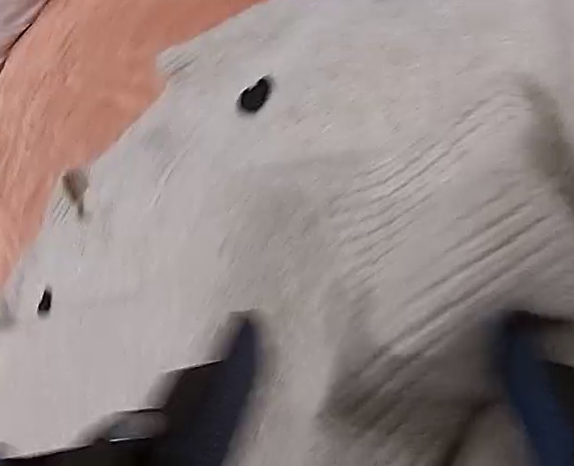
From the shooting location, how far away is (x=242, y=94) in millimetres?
247

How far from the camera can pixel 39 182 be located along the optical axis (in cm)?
47.1

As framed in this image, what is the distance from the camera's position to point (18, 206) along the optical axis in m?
0.507

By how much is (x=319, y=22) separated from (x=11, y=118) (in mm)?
626

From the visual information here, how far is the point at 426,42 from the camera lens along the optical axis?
0.580 feet

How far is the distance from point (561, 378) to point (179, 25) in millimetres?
333

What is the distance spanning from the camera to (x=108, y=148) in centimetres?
35.3

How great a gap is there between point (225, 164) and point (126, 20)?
294 mm

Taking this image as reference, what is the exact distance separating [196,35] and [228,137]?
120mm

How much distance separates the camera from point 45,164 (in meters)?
0.475

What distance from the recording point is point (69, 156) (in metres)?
0.427

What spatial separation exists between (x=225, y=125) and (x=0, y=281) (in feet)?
1.180

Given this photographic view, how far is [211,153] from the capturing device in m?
0.237

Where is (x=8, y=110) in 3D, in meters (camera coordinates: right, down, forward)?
(-0.423, -0.168, 0.727)

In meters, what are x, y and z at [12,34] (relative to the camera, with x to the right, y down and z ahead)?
(-0.533, -0.353, 0.892)

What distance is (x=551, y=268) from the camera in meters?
0.100

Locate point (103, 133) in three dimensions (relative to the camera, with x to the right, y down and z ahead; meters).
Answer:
(-0.137, -0.070, 0.382)
